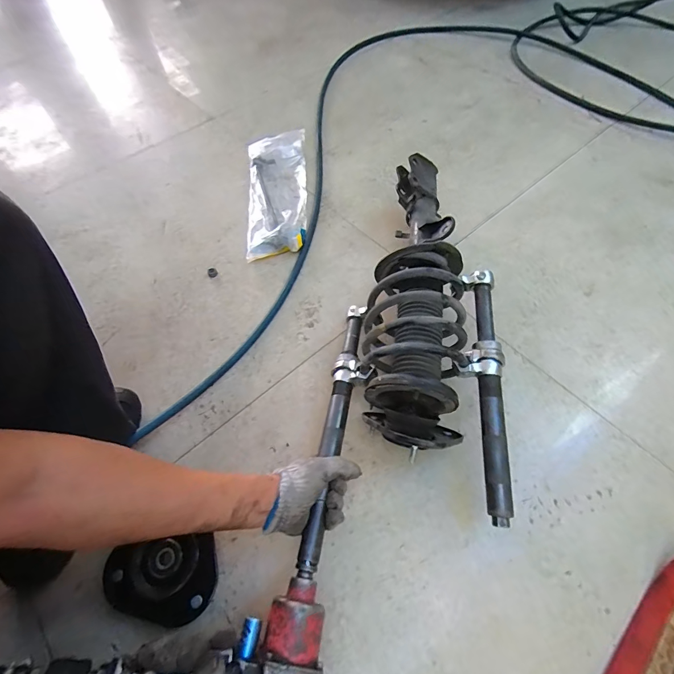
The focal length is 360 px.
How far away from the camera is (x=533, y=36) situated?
1.299m

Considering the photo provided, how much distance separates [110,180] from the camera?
3.050 ft

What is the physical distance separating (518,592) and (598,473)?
0.216m

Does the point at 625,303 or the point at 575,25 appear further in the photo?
the point at 575,25

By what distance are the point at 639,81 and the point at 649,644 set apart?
152.9 cm

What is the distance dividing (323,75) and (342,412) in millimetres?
1199

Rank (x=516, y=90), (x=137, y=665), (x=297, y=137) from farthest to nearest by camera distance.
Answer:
1. (x=516, y=90)
2. (x=297, y=137)
3. (x=137, y=665)

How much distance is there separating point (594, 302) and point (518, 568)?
51.6 centimetres

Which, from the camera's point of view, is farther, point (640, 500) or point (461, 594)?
point (640, 500)

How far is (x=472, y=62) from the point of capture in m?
1.270

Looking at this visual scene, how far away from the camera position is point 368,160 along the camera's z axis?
952mm

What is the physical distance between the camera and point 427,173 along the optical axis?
2.510 ft

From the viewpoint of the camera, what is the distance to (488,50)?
1.306 meters

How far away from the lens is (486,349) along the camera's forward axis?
53.2 cm

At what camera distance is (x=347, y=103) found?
3.492 feet

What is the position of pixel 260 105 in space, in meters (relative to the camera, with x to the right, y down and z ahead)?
(-0.239, -0.724, 1.130)

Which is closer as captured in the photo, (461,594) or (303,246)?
(461,594)

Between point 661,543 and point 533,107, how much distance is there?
1159 mm

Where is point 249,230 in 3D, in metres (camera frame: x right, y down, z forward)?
(-0.198, -0.239, 0.817)

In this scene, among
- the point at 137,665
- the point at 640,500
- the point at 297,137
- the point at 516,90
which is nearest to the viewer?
the point at 137,665

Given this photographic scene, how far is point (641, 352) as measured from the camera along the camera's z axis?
65.6 cm

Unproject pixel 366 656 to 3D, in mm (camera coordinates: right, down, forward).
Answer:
(37, 398, 452)

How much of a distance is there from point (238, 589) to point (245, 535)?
0.209 feet
